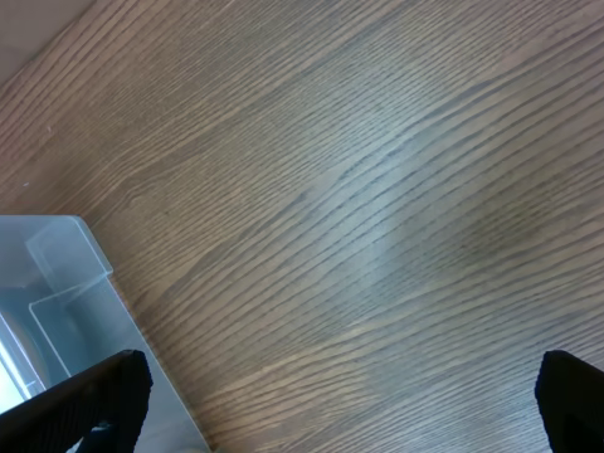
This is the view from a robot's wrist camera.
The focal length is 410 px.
Q: lateral offset of the container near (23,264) from the end effector's fingertips. (Unit: inches) -> left 10.3
Robot self-check: advance 10 inches in gripper direction; still short of the container? -> no
